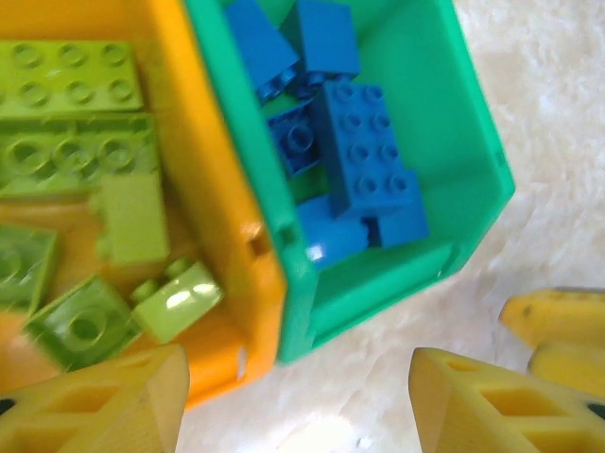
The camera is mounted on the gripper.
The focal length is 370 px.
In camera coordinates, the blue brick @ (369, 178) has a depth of 0.16 metres.
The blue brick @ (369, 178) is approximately 0.04 metres in width.
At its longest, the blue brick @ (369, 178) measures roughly 0.06 metres.
